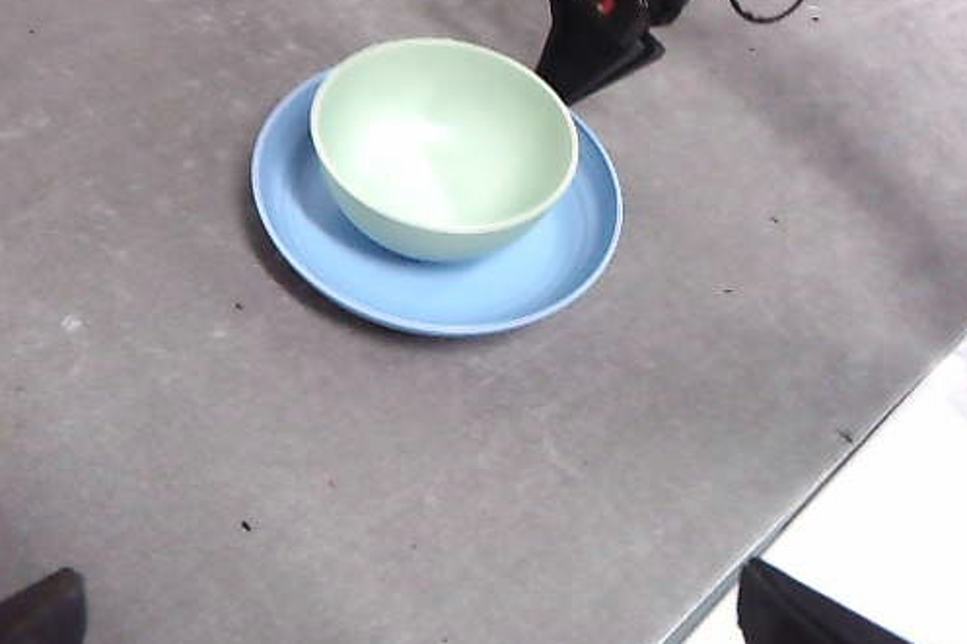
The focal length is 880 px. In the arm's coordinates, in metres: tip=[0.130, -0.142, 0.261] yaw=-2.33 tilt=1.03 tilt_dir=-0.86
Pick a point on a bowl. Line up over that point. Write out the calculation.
Bowl: pixel (438, 133)
Spot straight below the gripper: below the picture
Error right in the picture ≈ 0.046 m
Error up in the picture ≈ 0.393 m
Picture right, in the arm's axes = (cos(yaw), sin(yaw)) = (cos(-2.33), sin(-2.33)) = (-0.688, -0.725)
Picture up, in the arm's axes = (-sin(yaw), cos(yaw)) = (0.725, -0.688)
Move = error right × picture right + error up × picture up = 0.046 × (-0.688, -0.725) + 0.393 × (0.725, -0.688) = (0.253, -0.304) m
Goal = tip + move = (0.130, -0.142) + (0.253, -0.304) = (0.383, -0.446) m
Distance to move = √(0.253² + (-0.304)²) = 0.396 m
Lined up before the move (within 0.02 m)? 0.396 ≥ 0.02, so no
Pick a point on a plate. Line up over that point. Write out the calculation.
Plate: pixel (362, 269)
Spot straight below the gripper: below the picture
Error right in the picture ≈ 0.005 m
Error up in the picture ≈ 0.282 m
Picture right, in the arm's axes = (cos(yaw), sin(yaw)) = (cos(-2.33), sin(-2.33)) = (-0.688, -0.725)
Picture up, in the arm's axes = (-sin(yaw), cos(yaw)) = (0.725, -0.688)
Move = error right × picture right + error up × picture up = 0.005 × (-0.688, -0.725) + 0.282 × (0.725, -0.688) = (0.201, -0.198) m
Goal = tip + move = (0.130, -0.142) + (0.201, -0.198) = (0.331, -0.340) m
Distance to move = √(0.201² + (-0.198)²) = 0.282 m
Lined up before the move (within 0.02 m)? 0.282 ≥ 0.02, so no
